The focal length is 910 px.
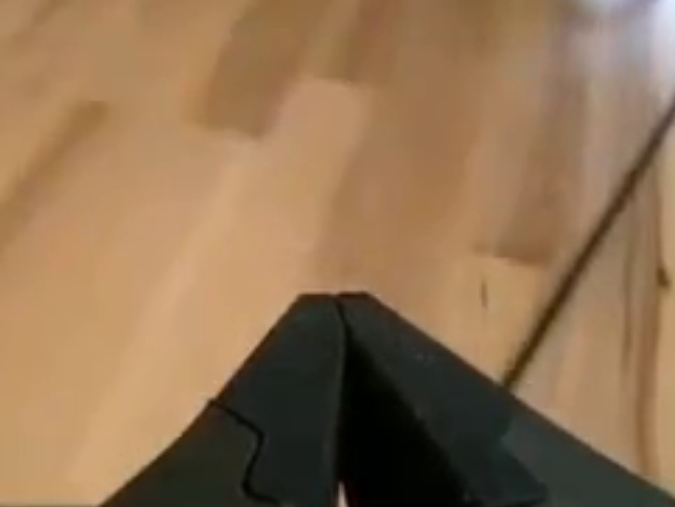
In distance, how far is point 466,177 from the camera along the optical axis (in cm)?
40.0

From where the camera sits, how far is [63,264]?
1.102 feet

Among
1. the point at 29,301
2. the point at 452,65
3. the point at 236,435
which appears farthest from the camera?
the point at 452,65

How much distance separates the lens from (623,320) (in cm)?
36.1

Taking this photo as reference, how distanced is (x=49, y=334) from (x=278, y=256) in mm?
93

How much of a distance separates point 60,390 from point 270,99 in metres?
0.174

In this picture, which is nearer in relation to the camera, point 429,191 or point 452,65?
point 429,191

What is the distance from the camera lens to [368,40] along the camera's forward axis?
17.95 inches

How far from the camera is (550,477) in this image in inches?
2.63

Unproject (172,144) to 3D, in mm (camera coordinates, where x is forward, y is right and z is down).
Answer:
(386, -72, -47)

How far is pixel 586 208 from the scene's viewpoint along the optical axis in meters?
0.399

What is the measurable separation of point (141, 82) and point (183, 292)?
12.4 centimetres

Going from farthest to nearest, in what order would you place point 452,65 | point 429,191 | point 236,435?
point 452,65
point 429,191
point 236,435

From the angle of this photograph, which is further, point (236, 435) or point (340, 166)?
point (340, 166)

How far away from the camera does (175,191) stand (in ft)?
1.208

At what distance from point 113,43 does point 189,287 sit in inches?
6.01

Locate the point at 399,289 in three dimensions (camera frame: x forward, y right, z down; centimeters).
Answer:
(35.4, 2.2, 1.3)

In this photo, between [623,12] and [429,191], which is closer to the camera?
[429,191]

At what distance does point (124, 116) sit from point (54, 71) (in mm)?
45

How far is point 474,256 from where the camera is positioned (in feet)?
1.217

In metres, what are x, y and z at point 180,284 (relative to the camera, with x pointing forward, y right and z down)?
(0.339, -0.060, 0.011)

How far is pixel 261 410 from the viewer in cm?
7.5

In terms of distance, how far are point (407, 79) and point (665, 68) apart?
137 millimetres
